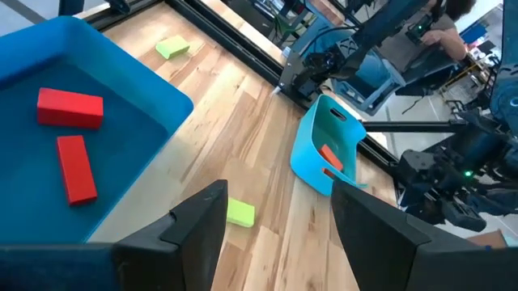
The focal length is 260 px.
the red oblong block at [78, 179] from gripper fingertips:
256 millimeters
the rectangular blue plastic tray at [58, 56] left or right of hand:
left
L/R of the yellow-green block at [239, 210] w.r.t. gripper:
left
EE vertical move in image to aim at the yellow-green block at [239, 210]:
down
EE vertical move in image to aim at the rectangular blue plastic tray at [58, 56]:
up
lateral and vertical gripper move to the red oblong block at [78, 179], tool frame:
left by 200 millimeters / down by 67 millimeters
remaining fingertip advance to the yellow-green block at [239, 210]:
219 millimeters
